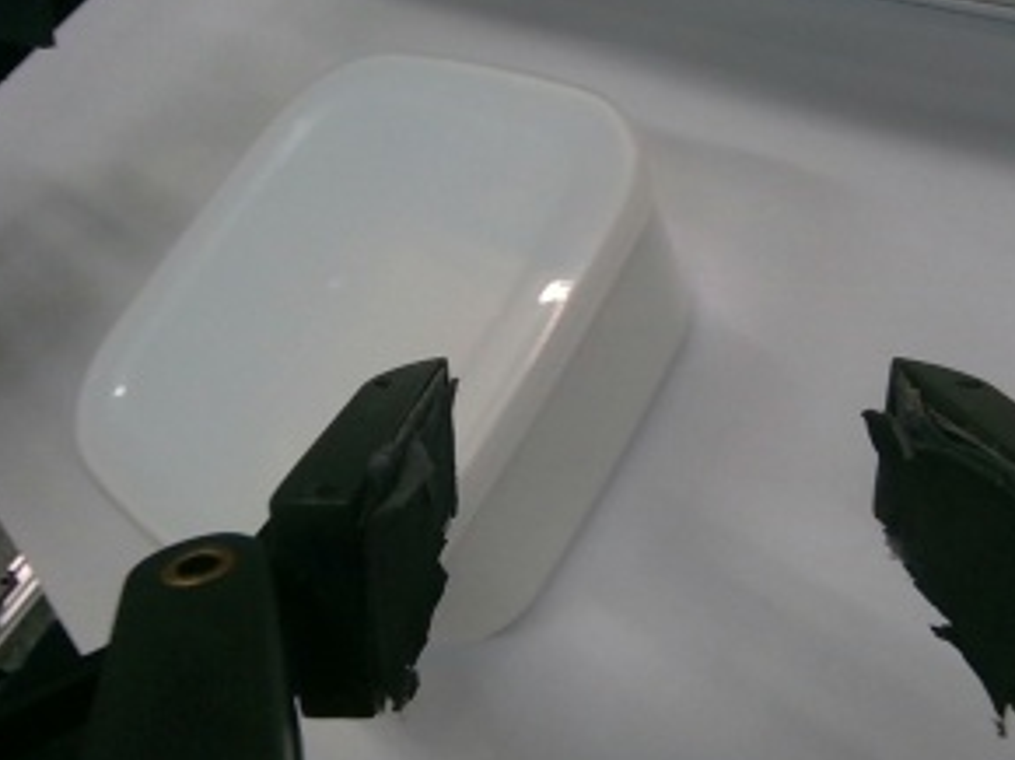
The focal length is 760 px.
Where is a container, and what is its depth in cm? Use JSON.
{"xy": [393, 285], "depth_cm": 15.5}
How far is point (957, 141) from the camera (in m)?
0.197
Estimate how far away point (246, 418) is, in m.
0.155
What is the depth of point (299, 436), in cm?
14.8
